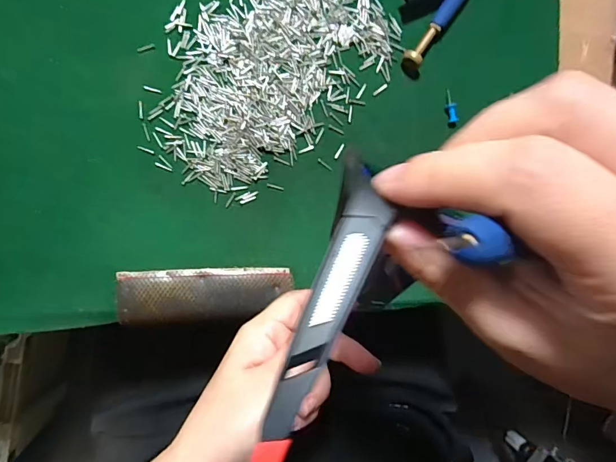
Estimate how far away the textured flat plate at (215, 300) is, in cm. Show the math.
Edge pixels: (116, 292), (293, 287)
Real span ≈ 12.3 cm
Span in the image = sqrt((293 - 116)^2 + (292 - 287)^2) = 177 px
Focal length ≈ 420 px
Depth = focal length * real span / span in the image = 420 * 12.3 / 177 = 29.2 cm
